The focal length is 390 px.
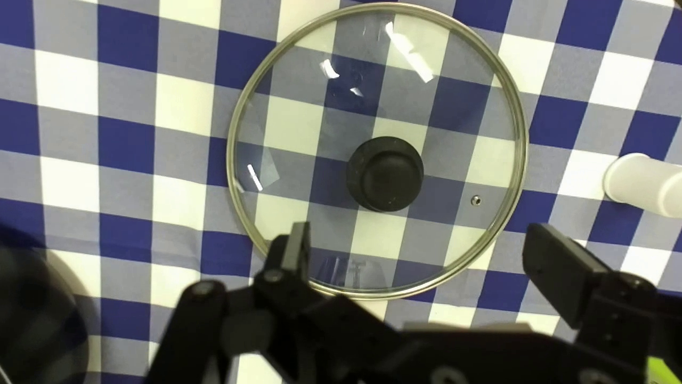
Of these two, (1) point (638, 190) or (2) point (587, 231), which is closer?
(1) point (638, 190)

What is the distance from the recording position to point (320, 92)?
31.2 cm

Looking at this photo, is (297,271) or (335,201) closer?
(297,271)

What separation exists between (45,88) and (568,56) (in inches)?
16.06

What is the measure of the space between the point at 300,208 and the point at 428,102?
0.139 m

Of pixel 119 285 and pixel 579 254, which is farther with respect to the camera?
pixel 119 285

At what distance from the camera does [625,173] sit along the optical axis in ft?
1.048

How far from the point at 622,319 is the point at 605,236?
32.5 cm

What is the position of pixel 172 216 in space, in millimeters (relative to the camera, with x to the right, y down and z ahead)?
(-144, 20, 336)

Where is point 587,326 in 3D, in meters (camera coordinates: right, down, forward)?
(0.056, 0.030, 0.089)

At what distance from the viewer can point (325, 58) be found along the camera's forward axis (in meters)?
0.304

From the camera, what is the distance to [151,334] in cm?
36.7

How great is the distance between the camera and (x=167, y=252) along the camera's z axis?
13.58 inches

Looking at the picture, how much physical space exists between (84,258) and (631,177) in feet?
1.513

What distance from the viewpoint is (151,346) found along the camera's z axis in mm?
371

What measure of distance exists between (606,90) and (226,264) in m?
0.355

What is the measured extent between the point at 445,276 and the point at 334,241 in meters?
0.107

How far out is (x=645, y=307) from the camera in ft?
0.338

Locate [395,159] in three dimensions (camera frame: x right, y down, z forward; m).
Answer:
(0.038, -0.023, 0.273)

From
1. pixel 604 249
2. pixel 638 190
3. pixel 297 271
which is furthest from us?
pixel 604 249

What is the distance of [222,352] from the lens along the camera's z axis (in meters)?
0.097

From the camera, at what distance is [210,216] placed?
33.8cm

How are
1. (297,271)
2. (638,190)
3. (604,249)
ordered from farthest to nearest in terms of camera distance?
(604,249)
(638,190)
(297,271)
